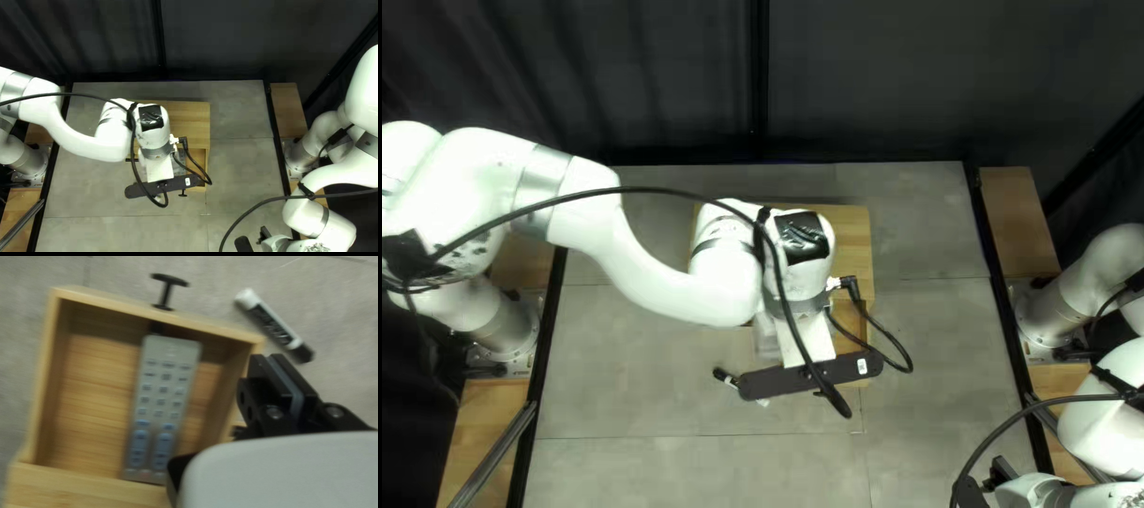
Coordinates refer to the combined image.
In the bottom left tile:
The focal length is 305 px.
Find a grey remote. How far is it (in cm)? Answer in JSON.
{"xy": [165, 398], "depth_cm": 26.9}
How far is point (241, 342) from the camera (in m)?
0.247
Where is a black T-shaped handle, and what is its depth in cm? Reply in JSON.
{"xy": [166, 290], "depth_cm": 23.2}
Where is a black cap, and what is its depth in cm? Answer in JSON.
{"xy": [303, 353], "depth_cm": 36.2}
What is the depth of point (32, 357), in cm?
37.6
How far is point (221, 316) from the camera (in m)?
0.362
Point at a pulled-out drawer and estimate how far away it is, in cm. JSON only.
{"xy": [39, 381], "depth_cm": 22.3}
